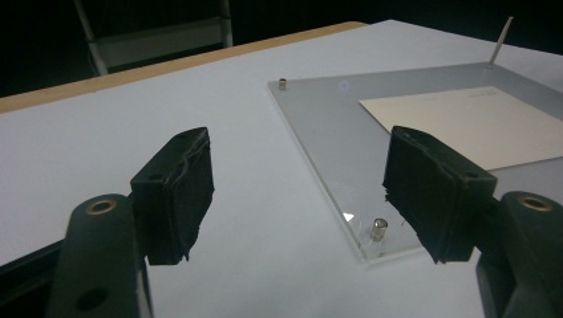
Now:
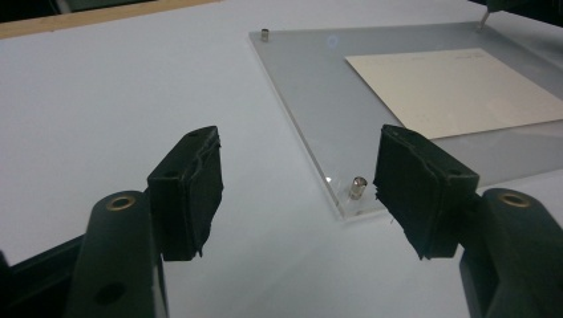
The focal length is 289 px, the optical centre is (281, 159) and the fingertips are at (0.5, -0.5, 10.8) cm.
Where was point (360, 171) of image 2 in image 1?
[380, 213]
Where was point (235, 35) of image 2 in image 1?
[255, 85]
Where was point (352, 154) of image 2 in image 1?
[371, 195]
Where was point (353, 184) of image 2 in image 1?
[374, 226]
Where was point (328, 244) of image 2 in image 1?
[352, 287]
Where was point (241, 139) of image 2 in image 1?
[258, 181]
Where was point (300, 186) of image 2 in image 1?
[321, 227]
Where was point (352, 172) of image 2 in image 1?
[372, 214]
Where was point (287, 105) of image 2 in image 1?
[305, 149]
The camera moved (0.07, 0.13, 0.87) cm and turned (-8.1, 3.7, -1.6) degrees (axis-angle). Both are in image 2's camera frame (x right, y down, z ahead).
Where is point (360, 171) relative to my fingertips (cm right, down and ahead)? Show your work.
Same point in image 1: (380, 213)
Lens distortion: small
With the camera's turn undone = (380, 213) rotated by (8.1, -3.7, 1.6) degrees = (357, 173)
Parallax in x = 357 - 360 = -3 px, too small to triangulate
Estimated depth: about 19.1 cm
Right of the camera = (x - centre x) * depth / focal length = (360 - 281) * 19.1 / 289 = 5.2 cm
Down from the camera = (y - centre y) * depth / focal length = (171 - 159) * 19.1 / 289 = 0.8 cm
From the fingertips = (right, down, depth) - fingertips = (5.2, 0.8, 19.1) - (0.5, -0.5, 10.8) = (4.7, 1.3, 8.3) cm
Is that point where the fingertips would close? no
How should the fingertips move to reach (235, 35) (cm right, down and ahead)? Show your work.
Same point in image 1: (255, 85)
Lens distortion: small
With the camera's turn undone = (255, 85) rotated by (8.1, -3.7, 1.6) degrees = (237, 38)
Parallax in y = 38 - 35 = 3 px, too small to triangulate
Estimated depth: about 32.6 cm
Right of the camera = (x - centre x) * depth / focal length = (235 - 281) * 32.6 / 289 = -5.2 cm
Down from the camera = (y - centre y) * depth / focal length = (35 - 159) * 32.6 / 289 = -14.0 cm
From the fingertips = (right, down, depth) - fingertips = (-5.2, -14.0, 32.6) - (0.5, -0.5, 10.8) = (-5.7, -13.5, 21.8) cm
Is that point where the fingertips would close? no
